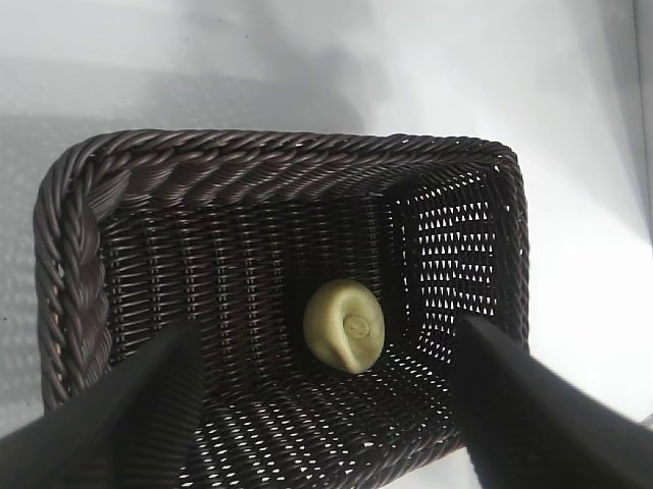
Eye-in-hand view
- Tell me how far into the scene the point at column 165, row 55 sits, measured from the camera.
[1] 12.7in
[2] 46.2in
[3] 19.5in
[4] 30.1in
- 1
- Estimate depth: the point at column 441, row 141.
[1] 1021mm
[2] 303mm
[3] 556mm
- 2
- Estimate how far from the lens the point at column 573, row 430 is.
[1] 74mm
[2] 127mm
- 1
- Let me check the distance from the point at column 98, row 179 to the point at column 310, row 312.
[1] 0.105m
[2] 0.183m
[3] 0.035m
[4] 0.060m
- 2
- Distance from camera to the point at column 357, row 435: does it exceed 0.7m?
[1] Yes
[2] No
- 2
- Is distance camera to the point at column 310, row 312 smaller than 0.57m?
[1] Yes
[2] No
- 1
